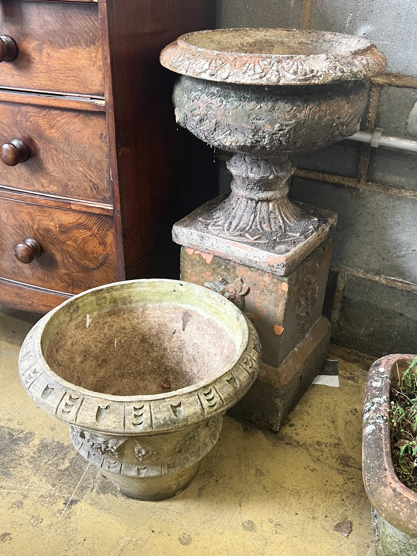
1. What is the distance between the camera and the urn foot at column 258, row 202?
[A] 4 feet
[B] 5 feet
B
2. What is the distance between the camera and the stone planter rim at column 140, row 398?
[A] 2 feet
[B] 8 feet
[C] 4 feet
[D] 1 foot
C
3. What is the distance between the camera and the square plinth at column 274, row 325?
[A] 2 feet
[B] 1 foot
[C] 5 feet
C
4. Determine whether the urn foot at column 258, row 202 is wider than 0.4 feet.
[A] Yes
[B] No
A
